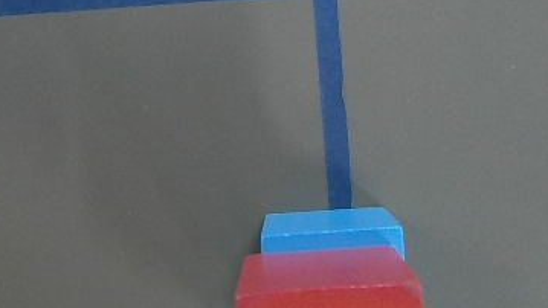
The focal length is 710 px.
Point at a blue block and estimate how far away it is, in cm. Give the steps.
Position in the image: (344, 227)
Endpoints: (263, 228), (402, 232)
Apparent span = sqrt((402 - 263)^2 + (232 - 228)^2) = 139 px
Real span ≈ 5.0 cm
Depth = focal length * real span / apparent span = 710 * 5.0 / 139 = 25.5 cm
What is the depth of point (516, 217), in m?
0.286
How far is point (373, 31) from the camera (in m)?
0.288
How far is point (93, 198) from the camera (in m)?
0.283
